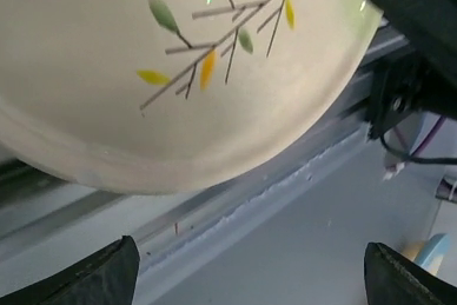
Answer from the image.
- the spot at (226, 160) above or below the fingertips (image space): Above.
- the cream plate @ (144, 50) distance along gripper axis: 5.3 cm.
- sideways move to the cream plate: 3.6 cm to the left.
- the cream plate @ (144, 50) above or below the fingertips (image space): Above.
